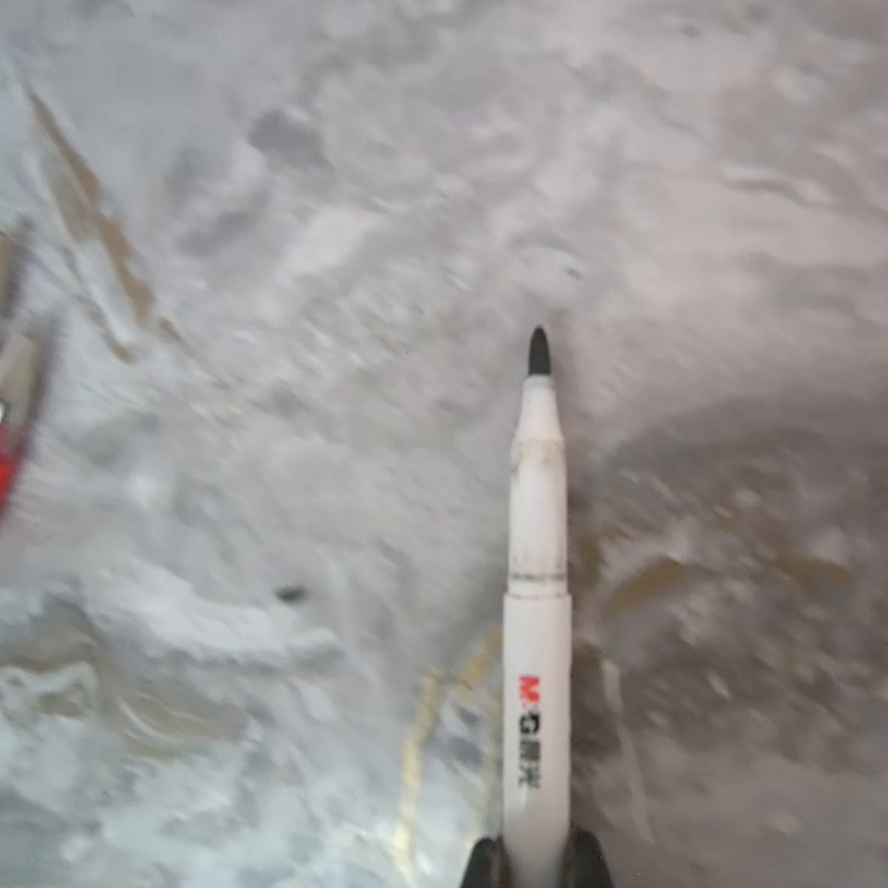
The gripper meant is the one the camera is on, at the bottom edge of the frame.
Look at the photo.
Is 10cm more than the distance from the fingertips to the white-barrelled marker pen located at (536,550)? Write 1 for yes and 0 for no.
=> 1
